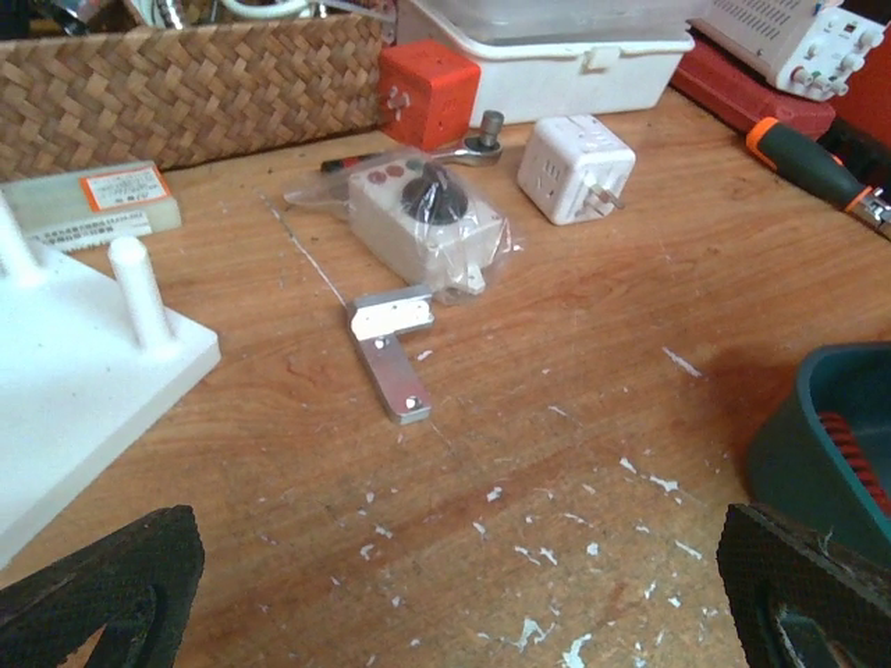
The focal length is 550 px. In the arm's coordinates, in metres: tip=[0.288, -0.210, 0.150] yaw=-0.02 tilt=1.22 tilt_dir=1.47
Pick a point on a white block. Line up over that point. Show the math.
White block: at (70, 377)
Going straight down, the gripper lands: below the image
Gap right in the image ≈ -0.148 m
Gap up in the image ≈ 0.106 m
Image right, in the arm's axes = (cos(yaw), sin(yaw)) = (cos(-0.02), sin(-0.02)) = (1.000, -0.020)
Image up, in the arm's axes = (-sin(yaw), cos(yaw)) = (0.020, 1.000)
Move = gap right × image right + gap up × image up = -0.148 × (1.000, -0.020) + 0.106 × (0.020, 1.000) = (-0.146, 0.109) m
New position = tip + move = (0.288, -0.210) + (-0.146, 0.109) = (0.142, -0.101) m
Distance to move = √((-0.146)² + 0.109²) = 0.182 m
Lined up before moving (within 0.02 m)? 0.182 ≥ 0.02, so no
